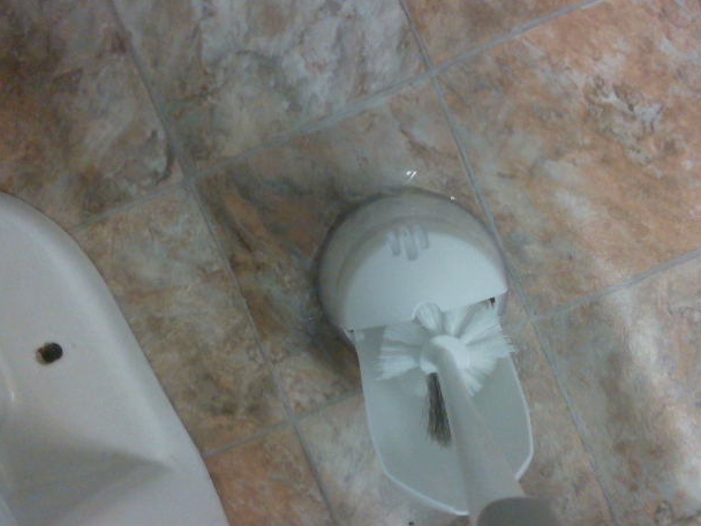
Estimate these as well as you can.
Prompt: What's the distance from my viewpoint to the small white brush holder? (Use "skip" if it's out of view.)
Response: 34.9 cm

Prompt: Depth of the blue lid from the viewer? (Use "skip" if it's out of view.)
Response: skip

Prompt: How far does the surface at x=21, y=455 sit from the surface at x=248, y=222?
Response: 23.9 cm

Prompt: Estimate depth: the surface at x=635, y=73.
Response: 50.1 cm

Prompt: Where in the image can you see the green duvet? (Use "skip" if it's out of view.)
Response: skip

